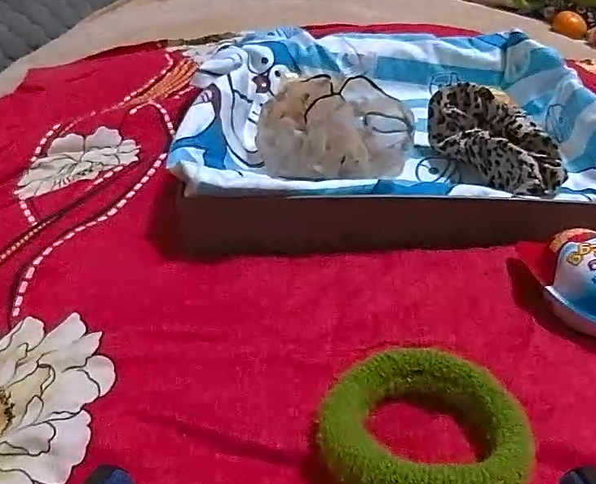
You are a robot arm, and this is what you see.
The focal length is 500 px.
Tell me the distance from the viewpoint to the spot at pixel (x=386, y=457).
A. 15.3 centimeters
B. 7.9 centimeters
A. 15.3 centimeters

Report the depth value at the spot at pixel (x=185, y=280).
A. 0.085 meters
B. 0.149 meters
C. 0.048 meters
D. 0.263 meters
D. 0.263 meters

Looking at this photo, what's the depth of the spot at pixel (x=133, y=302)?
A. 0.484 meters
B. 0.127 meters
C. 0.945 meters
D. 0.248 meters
D. 0.248 meters

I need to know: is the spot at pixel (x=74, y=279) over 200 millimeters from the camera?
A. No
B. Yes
B. Yes

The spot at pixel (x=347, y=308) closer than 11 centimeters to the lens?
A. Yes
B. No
B. No

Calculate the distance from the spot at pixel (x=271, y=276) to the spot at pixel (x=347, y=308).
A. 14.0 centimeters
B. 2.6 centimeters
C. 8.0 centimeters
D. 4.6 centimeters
D. 4.6 centimeters

